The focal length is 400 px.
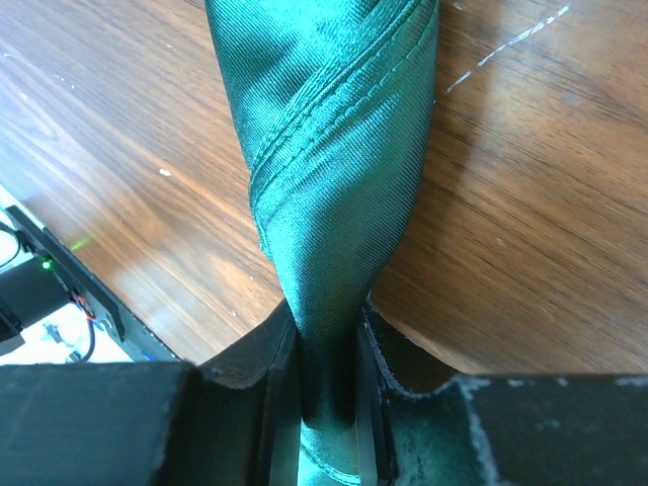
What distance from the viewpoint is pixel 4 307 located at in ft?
1.26

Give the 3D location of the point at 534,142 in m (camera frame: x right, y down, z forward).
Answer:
(0.044, -0.023, 0.085)

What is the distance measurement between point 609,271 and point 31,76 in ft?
0.99

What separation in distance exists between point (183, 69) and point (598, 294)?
0.15 metres

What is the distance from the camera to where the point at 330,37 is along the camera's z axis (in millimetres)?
79

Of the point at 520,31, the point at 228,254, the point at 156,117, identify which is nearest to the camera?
the point at 520,31

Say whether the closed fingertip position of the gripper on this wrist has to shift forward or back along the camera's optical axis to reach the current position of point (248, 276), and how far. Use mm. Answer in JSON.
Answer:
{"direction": "forward", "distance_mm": 49}

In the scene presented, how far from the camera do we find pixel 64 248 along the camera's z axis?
1.360 feet

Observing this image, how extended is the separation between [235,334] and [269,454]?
0.18m

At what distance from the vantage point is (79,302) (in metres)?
0.44

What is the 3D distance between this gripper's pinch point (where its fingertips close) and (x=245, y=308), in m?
0.09

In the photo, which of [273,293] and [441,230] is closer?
[441,230]

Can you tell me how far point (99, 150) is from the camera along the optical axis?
0.23 meters

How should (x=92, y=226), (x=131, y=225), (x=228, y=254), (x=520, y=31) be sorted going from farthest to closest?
(x=92, y=226) → (x=131, y=225) → (x=228, y=254) → (x=520, y=31)

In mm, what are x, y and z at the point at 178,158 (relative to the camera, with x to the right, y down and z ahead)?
(-70, -41, 180)

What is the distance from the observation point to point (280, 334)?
0.329ft

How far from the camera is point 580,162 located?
8.2cm

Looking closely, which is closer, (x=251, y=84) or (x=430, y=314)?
(x=251, y=84)

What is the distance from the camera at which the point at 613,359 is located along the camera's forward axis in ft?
0.33

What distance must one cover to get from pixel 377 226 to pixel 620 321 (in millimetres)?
63

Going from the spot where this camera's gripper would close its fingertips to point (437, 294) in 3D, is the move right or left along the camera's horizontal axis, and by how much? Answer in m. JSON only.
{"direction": "right", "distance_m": 0.035}

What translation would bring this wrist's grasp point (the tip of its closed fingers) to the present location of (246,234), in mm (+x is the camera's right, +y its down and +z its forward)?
(-37, -25, 29)

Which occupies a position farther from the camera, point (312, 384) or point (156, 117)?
point (156, 117)

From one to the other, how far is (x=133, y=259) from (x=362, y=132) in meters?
0.27

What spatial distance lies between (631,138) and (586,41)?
2.0cm

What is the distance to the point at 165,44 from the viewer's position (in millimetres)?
143

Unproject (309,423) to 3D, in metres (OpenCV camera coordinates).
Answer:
(-0.007, 0.054, 0.123)
